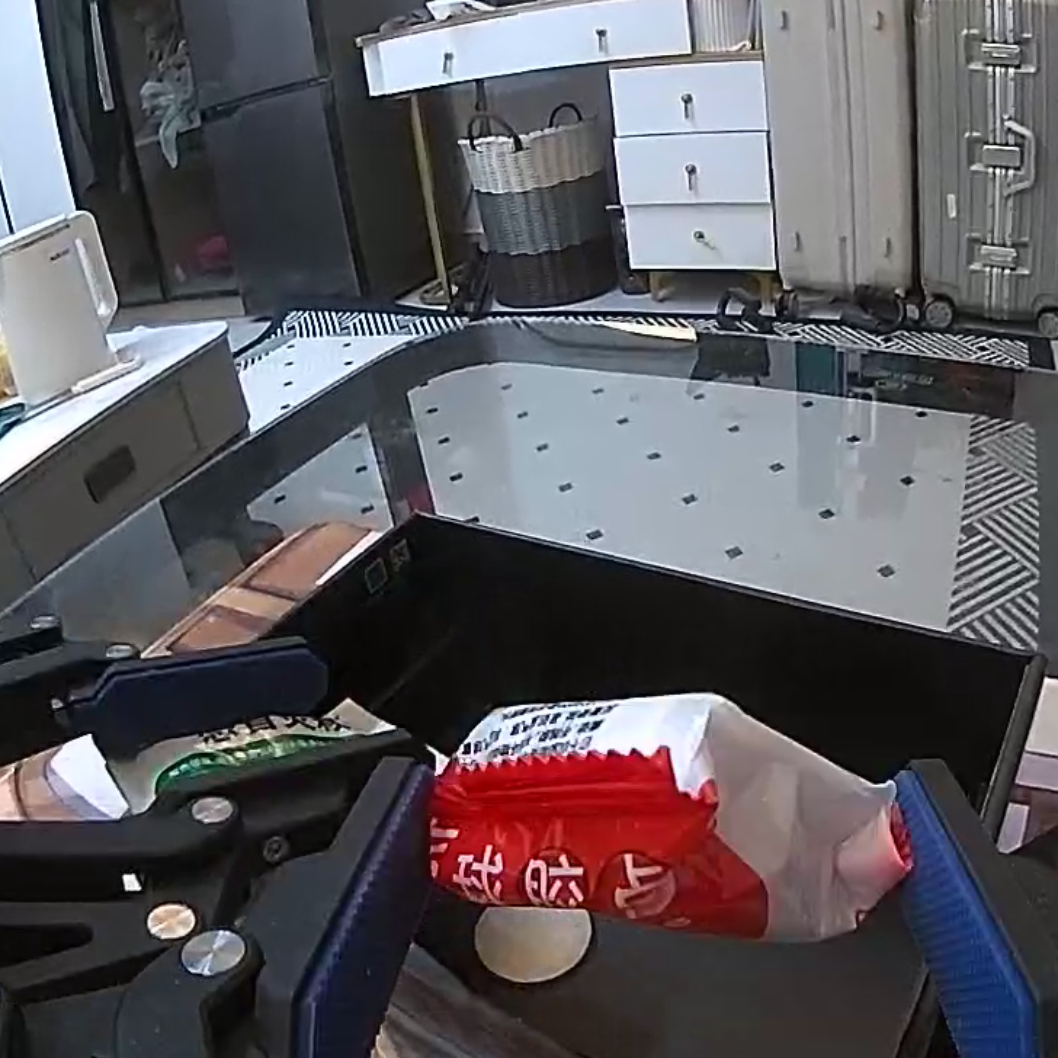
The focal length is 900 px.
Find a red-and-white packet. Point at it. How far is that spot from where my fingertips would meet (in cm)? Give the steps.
Where the fingertips would meet: pixel (672, 805), depth ≈ 12.9 cm
Red-and-white packet: pixel (664, 808), depth ≈ 9.6 cm
Ahead = object depth - fingertip depth = 9.6 - 12.9 = -3.3 cm
Right of the fingertips ≈ -0.1 cm
Down from the fingertips ≈ -0.9 cm
Straight-line distance = √(ahead² + right² + down²) = √((-3.3)² + (-0.1)² + (-0.9)²) = 3.4 cm
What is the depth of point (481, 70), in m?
1.80
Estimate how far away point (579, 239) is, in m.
2.04
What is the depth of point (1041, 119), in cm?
145.7
